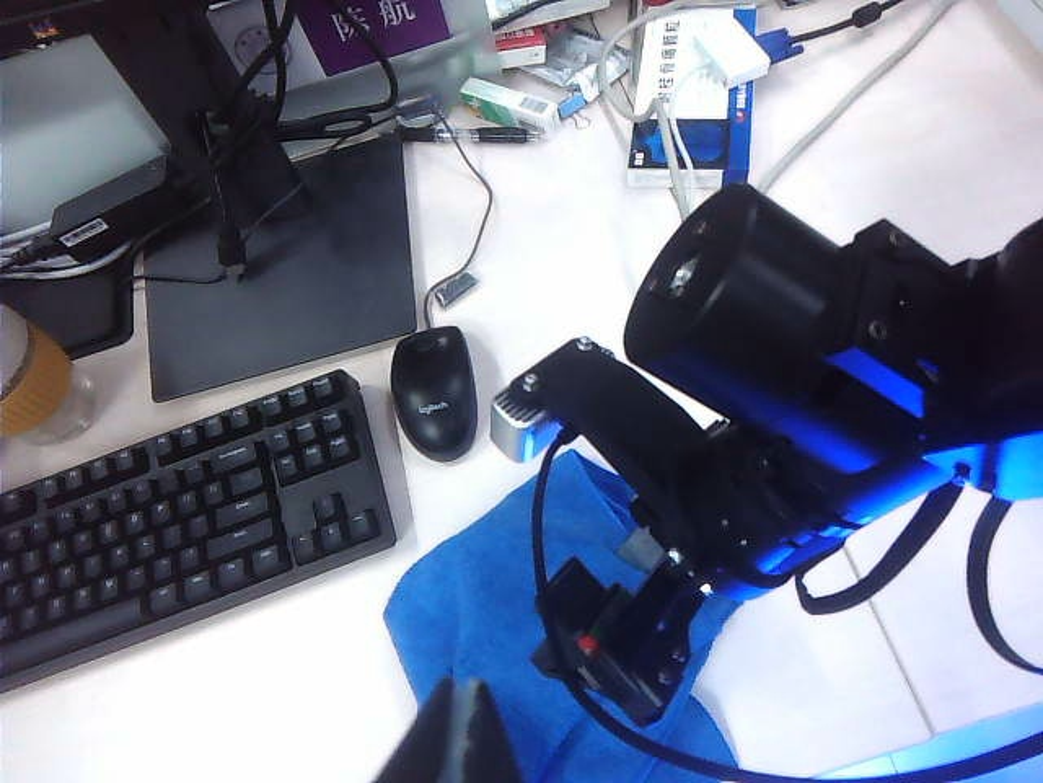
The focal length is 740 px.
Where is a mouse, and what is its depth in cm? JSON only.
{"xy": [432, 392], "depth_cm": 52.9}
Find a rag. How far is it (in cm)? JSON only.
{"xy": [489, 604], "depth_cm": 46.3}
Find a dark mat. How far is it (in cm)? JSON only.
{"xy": [277, 261], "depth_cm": 64.1}
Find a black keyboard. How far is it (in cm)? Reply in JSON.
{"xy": [181, 508], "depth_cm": 51.7}
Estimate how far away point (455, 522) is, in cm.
52.0
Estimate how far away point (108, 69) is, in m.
0.597
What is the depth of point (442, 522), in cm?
52.2
